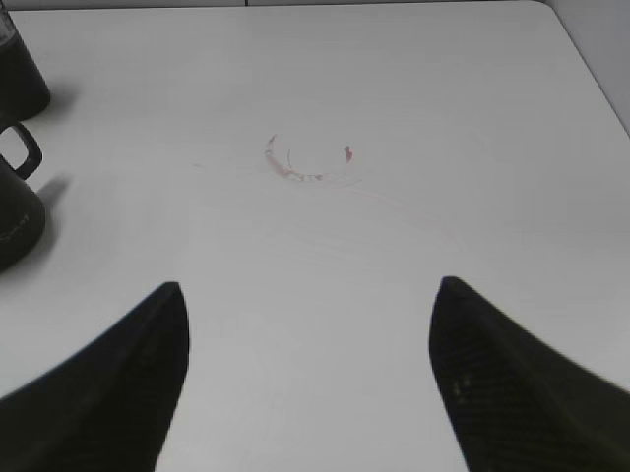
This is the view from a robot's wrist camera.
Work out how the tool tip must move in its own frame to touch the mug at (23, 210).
left 21.7cm, down 7.6cm, forward 24.8cm
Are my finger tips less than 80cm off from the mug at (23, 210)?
yes
